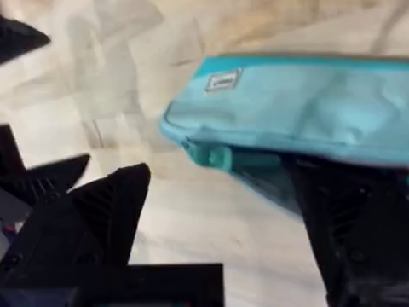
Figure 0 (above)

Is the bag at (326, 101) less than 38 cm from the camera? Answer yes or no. Yes
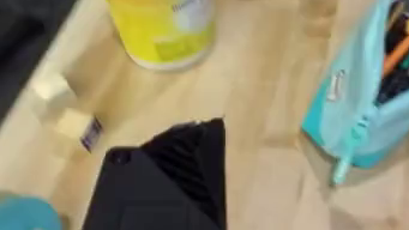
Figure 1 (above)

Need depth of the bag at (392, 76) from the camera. Close to 41.1 cm.
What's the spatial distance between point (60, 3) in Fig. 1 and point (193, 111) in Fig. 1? About 149.9 cm apart.
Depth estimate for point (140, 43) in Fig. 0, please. That's 36.9 cm.
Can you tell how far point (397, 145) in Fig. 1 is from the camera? Close to 41.8 cm.
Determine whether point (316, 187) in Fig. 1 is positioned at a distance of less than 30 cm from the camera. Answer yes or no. No
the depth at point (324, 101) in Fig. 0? Roughly 18.4 cm.
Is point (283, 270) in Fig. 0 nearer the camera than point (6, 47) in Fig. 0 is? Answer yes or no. No
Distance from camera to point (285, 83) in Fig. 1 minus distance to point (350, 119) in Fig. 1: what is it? About 10.1 cm further away.
